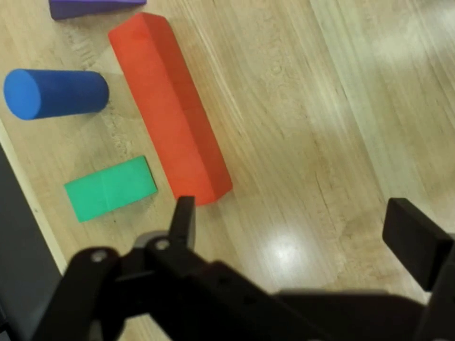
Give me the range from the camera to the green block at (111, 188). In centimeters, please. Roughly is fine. About 31 centimeters
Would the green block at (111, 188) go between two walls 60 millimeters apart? Yes
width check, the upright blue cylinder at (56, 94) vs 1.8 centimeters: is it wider Yes
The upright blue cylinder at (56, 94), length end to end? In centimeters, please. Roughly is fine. About 8 centimeters
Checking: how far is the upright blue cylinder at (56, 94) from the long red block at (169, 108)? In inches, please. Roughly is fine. About 4 inches
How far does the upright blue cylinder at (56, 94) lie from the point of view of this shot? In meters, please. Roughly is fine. About 0.27 meters
